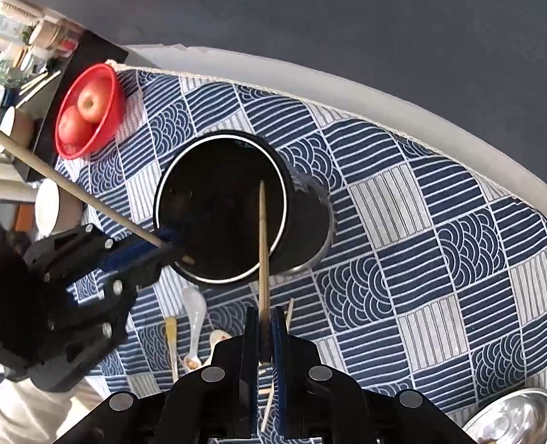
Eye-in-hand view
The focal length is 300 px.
Depth estimate for the point at (x=482, y=206), please.
1: 88.1 inches
2: 21.0 inches
3: 43.1 inches
4: 10.3 inches
4
How far is the point at (x=479, y=288) from me, looking through this camera?
1: 10.1 inches
2: 18.1 inches
1
Say the depth of the point at (x=203, y=199).
1: 9.2 inches
2: 4.4 inches
1
How far away does the point at (x=439, y=153) sit from the point where this was shot?
1: 5.2 inches
2: 11.1 inches
3: 51.3 inches
4: 23.9 inches
2
How far does the camera sit from the point at (x=152, y=385)?
1: 15.4 inches
2: 9.0 inches
1
How far does the point at (x=299, y=202) lie from the point of view of this shot?
1: 7.3 inches
2: 1.4 inches
3: 4.3 inches
4: 2.5 inches
1
